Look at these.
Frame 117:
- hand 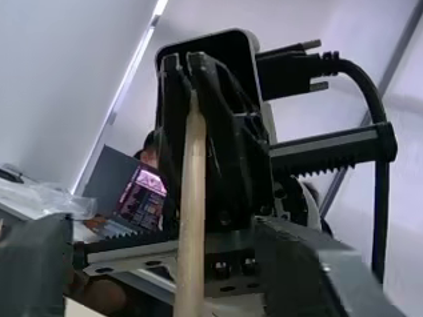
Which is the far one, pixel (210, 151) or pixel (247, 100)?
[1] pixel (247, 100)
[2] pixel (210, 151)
[1] pixel (247, 100)

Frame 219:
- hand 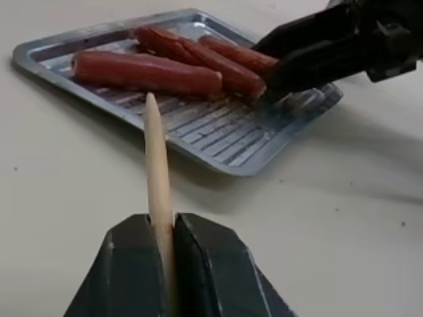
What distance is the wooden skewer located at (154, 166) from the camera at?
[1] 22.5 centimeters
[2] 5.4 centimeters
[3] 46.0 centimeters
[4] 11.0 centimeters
[4] 11.0 centimeters

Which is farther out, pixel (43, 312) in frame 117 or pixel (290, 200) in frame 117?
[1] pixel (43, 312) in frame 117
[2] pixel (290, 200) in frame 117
[2] pixel (290, 200) in frame 117

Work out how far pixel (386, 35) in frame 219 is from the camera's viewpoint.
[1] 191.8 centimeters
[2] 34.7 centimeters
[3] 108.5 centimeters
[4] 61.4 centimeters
[2] 34.7 centimeters

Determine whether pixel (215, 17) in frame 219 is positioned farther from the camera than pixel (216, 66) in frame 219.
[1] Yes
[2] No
[1] Yes

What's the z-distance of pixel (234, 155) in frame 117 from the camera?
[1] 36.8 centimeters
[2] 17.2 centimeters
[2] 17.2 centimeters

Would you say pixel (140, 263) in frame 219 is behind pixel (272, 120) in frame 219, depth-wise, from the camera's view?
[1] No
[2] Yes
[1] No

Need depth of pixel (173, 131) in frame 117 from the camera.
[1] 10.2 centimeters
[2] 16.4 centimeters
[2] 16.4 centimeters

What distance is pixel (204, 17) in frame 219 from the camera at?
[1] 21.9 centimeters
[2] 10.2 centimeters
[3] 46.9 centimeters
[3] 46.9 centimeters

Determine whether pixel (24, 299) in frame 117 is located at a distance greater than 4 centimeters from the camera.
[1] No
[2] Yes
[2] Yes

